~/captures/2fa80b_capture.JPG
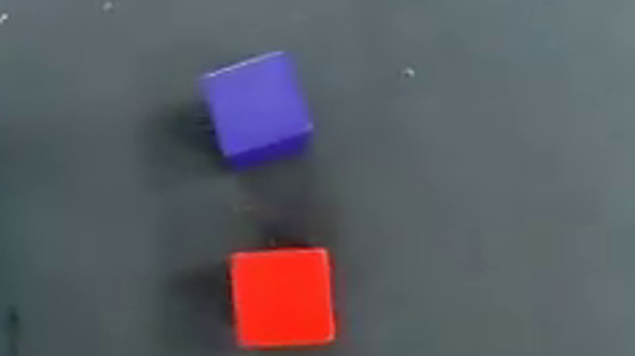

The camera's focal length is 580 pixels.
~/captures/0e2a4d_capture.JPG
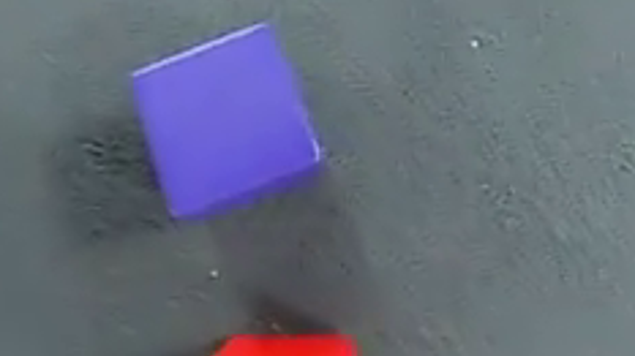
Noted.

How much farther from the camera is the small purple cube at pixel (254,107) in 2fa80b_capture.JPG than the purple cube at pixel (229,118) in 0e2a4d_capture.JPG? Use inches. 3
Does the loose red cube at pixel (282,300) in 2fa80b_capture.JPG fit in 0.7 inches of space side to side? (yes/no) no
